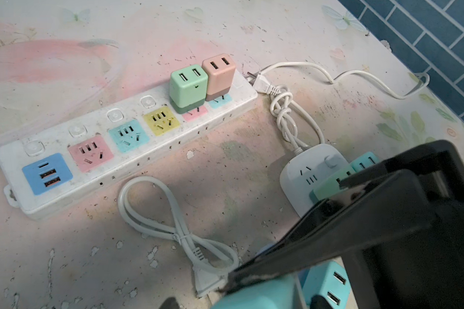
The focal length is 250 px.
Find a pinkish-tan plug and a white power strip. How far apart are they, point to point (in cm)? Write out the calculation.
Pinkish-tan plug: pixel (219, 74), depth ≈ 30.5 cm
White power strip: pixel (127, 141), depth ≈ 28.2 cm
Difference across the image ≈ 12.8 cm
Depth difference = 30.5 - 28.2 = 2.3 cm
Distance = sqrt(difference across the image^2 + depth difference^2) = sqrt(12.8^2 + 2.3^2) = 13.0 cm
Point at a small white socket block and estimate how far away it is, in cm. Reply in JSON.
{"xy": [310, 175], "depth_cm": 32.6}
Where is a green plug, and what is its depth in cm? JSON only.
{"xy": [188, 85], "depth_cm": 28.6}
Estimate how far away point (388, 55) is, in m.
0.575
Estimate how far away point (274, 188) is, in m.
0.336
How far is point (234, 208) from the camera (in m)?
0.308
